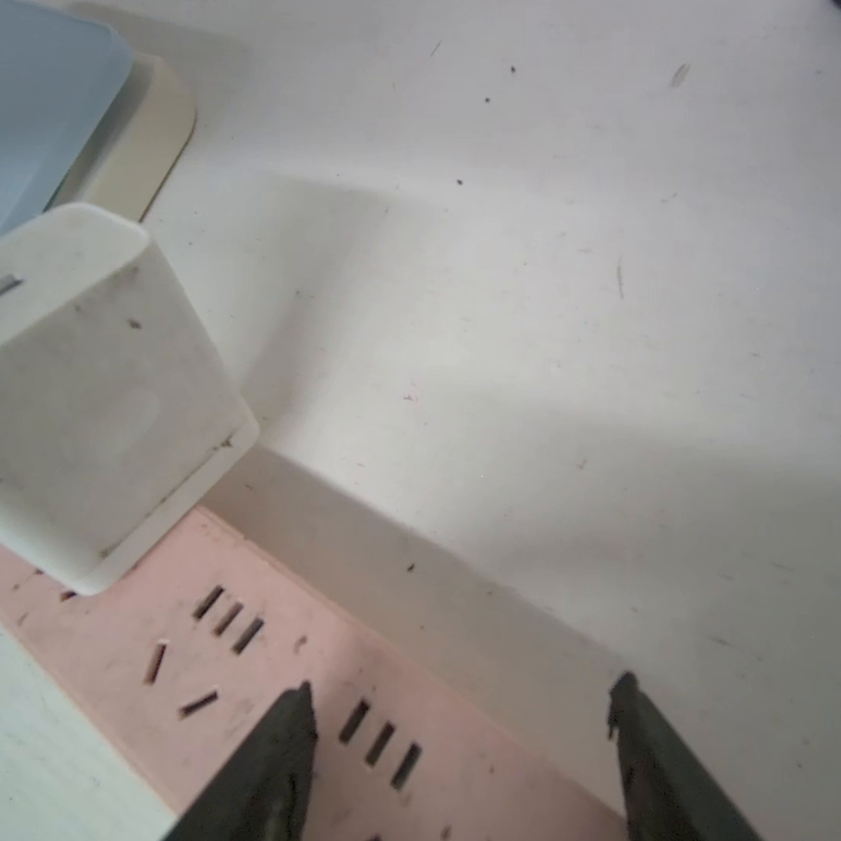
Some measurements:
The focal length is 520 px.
Query: Move the end effector until it points at the pink plastic power strip at (274,659) — how far in each direction, sideways and vertical?
(a) 3.7 cm to the right; 0.3 cm up
(b) 3.7 cm to the left; 0.3 cm up
Result: b
Query: How far forward until the jaws are level with the pink plastic power strip at (274,659)?
Result: 1.1 cm
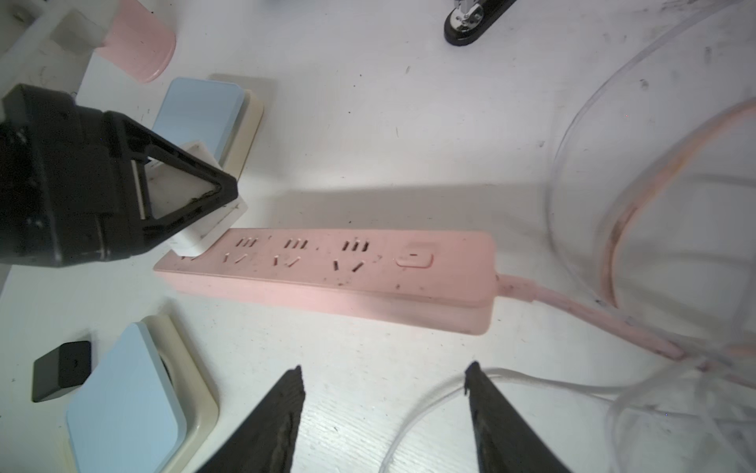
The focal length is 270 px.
Query: Move the end effector until it points at the pink power strip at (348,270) — how far in each direction, sideways and vertical?
Result: 1.8 cm to the left; 0.8 cm up
Query: How far forward until the jaws are level with the pink power strip?
(a) 5.8 cm
(b) 9.6 cm
Result: a
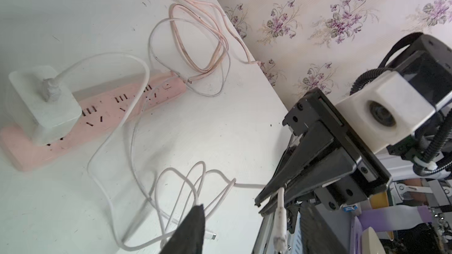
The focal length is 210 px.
Query: How far forward until the jaws are level with the pink power strip at (116,109)?
(a) 17.9 cm
(b) 36.5 cm
(c) 8.8 cm
(d) 4.3 cm
Result: a
